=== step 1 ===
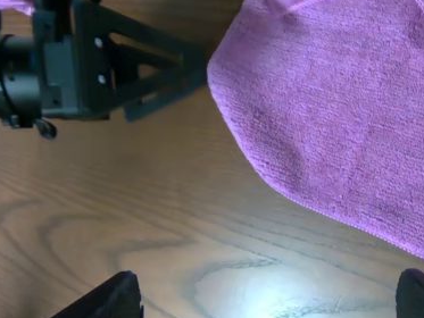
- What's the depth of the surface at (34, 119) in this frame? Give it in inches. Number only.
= 10.9
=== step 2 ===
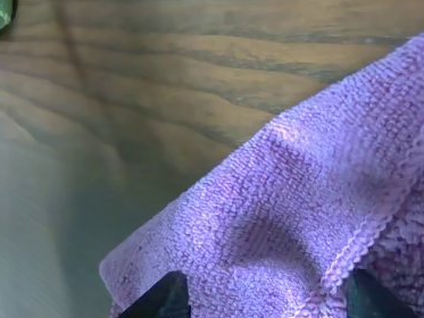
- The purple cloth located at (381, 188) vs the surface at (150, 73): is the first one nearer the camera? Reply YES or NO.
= YES.
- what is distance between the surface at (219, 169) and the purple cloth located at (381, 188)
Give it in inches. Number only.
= 2.3
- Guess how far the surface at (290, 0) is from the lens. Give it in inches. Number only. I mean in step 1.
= 11.9
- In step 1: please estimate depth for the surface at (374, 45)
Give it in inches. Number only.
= 10.4
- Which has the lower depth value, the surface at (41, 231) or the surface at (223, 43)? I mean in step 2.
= surface at (223, 43)
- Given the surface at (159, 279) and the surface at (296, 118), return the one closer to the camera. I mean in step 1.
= surface at (296, 118)
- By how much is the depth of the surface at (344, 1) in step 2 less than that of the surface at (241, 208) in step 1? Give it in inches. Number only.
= 8.4
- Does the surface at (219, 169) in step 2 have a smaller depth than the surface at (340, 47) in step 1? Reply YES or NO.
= YES.
